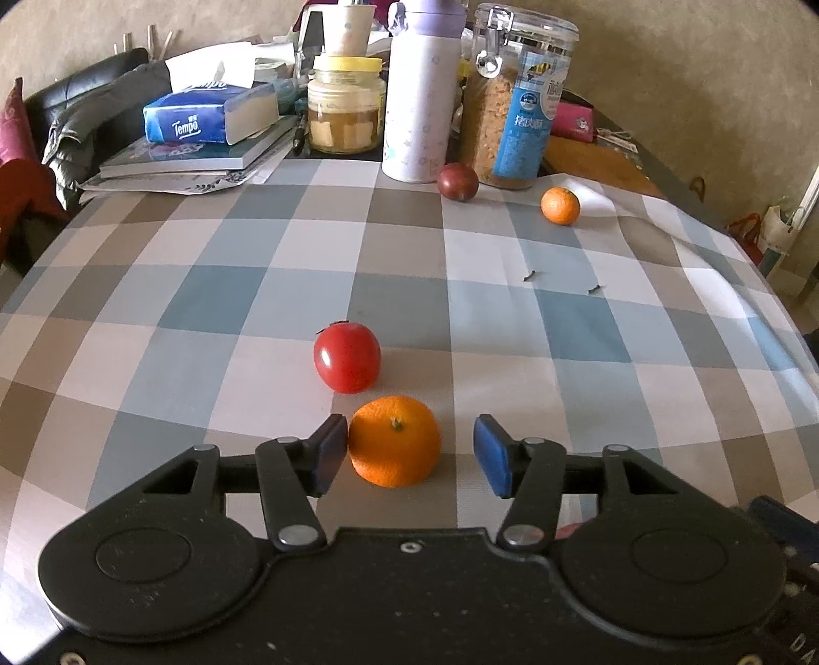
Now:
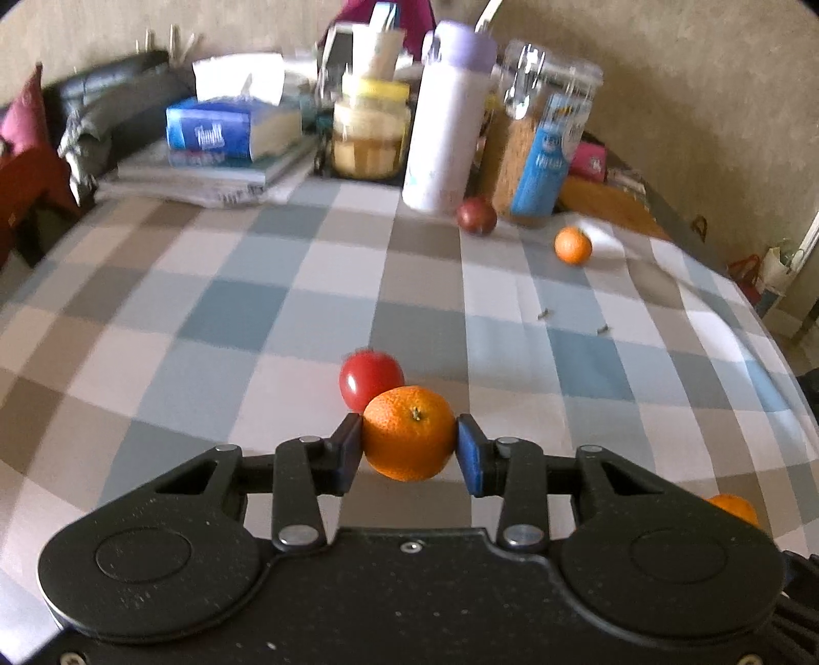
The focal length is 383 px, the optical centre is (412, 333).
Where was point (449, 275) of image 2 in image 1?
[430, 243]
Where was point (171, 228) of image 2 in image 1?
[153, 222]
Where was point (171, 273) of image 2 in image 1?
[153, 265]
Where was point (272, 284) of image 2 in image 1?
[250, 266]
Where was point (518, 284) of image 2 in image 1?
[503, 247]
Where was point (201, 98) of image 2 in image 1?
[175, 91]
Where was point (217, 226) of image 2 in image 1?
[197, 215]
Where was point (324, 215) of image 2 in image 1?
[303, 193]
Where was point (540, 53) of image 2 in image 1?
[509, 11]
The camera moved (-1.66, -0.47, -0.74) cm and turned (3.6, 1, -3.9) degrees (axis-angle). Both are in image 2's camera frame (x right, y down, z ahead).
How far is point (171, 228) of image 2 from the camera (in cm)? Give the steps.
Match in image 1: (153, 222)
Lens distortion: too large to triangulate
Estimated depth ≈ 30.4 cm
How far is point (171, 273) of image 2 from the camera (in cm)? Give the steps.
Match in image 1: (153, 265)
Lens distortion: too large to triangulate
Estimated depth ≈ 26.2 cm
